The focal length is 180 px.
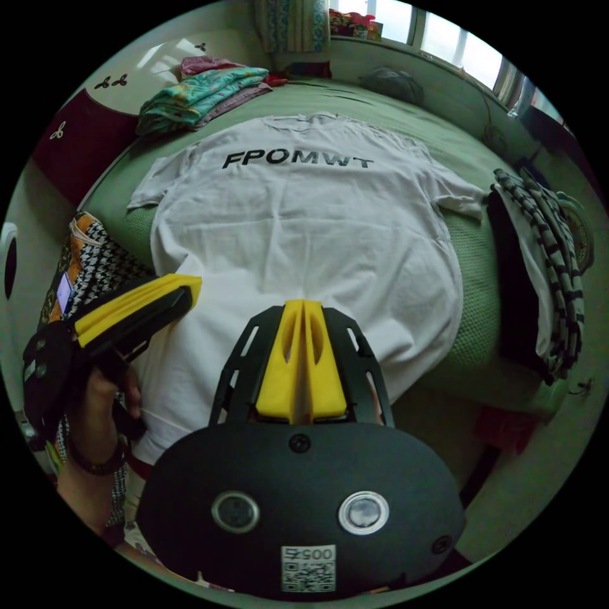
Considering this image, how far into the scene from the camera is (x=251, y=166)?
238 mm

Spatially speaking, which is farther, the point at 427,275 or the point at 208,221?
the point at 208,221

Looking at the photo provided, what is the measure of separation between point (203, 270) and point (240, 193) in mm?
131

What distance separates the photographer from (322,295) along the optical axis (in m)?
0.192

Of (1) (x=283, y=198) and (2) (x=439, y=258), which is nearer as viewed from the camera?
(2) (x=439, y=258)

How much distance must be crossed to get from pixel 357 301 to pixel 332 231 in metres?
0.092

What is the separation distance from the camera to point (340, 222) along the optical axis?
20.9 centimetres

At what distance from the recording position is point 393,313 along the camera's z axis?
18.2 centimetres

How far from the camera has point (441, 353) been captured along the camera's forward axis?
0.587 feet

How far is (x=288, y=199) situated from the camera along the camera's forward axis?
221 mm

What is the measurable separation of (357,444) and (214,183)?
36.4 cm

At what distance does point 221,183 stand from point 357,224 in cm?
23.3

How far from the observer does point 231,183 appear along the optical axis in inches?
9.18

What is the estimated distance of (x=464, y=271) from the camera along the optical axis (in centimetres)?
19.4

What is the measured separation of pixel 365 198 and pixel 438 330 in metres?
0.199

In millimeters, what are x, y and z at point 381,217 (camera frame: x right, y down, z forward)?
(102, -123, 209)

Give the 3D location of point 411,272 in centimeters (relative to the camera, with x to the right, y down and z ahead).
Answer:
(12.5, -4.4, 18.7)

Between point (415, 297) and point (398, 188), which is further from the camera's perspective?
point (398, 188)

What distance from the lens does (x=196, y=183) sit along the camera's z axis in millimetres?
240

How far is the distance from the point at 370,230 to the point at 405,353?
15.2 centimetres

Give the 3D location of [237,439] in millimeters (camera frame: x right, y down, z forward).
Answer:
(-21, 41, 44)
